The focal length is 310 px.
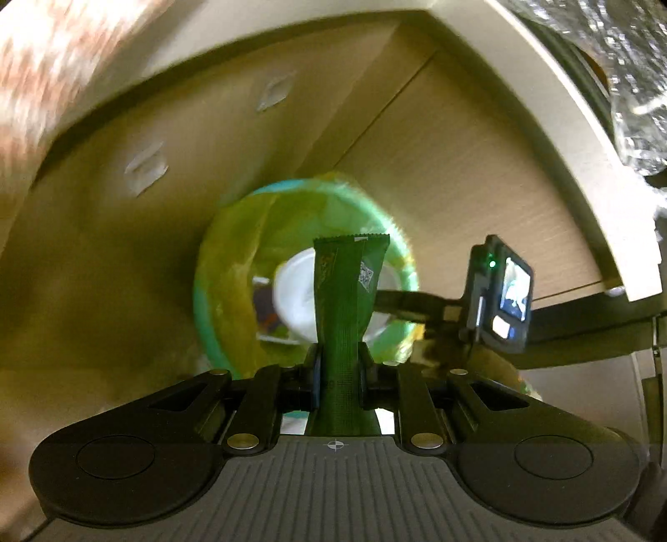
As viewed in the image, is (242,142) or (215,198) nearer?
(242,142)

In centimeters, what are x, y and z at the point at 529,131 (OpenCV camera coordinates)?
(19.6, -14.4, 24.4)

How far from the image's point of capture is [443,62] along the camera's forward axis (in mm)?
248

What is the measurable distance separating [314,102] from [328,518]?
0.299m

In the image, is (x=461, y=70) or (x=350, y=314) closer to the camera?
(x=350, y=314)

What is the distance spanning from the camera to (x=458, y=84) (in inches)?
10.18

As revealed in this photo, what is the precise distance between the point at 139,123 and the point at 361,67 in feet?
0.773

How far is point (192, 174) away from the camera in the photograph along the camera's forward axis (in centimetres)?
19.4

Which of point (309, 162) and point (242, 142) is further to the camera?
point (309, 162)

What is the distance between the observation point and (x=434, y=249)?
45.1cm

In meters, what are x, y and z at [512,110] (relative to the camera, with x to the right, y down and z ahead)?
(0.176, -0.163, 0.239)

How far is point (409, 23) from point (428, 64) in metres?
0.051

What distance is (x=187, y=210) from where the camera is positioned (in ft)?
0.761

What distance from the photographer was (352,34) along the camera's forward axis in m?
0.185

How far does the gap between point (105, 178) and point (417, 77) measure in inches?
12.08

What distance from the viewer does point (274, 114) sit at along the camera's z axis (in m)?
0.220

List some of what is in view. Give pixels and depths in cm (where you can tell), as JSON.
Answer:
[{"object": "dark green snack wrapper", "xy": [346, 300], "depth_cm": 12.1}, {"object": "green trash bin", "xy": [234, 267]}]

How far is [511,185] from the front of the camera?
0.306m
